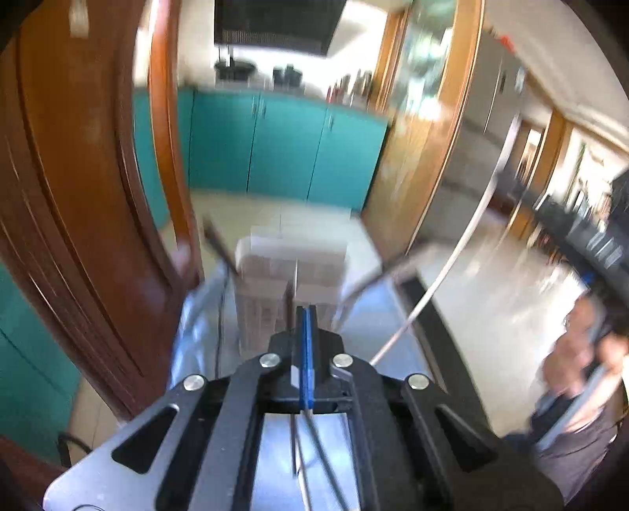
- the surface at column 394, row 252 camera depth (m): 1.36
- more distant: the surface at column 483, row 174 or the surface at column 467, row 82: surface at column 483, row 174
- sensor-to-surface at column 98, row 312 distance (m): 0.16
